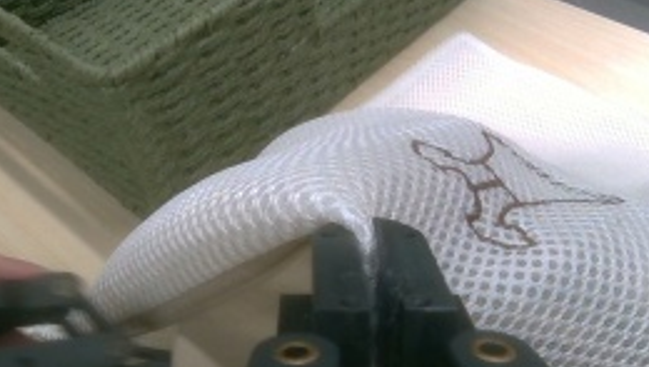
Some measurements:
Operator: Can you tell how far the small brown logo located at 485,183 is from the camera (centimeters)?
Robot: Close to 17 centimeters.
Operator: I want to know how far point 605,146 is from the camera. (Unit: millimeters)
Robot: 364 millimeters, roughly.
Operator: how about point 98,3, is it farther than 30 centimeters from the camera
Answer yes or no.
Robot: Yes
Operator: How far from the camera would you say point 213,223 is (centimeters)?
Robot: It's 12 centimeters away.
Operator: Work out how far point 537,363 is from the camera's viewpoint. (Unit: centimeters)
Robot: That's 7 centimeters.
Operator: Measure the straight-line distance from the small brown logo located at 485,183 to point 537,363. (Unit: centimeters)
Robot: ~11 centimeters
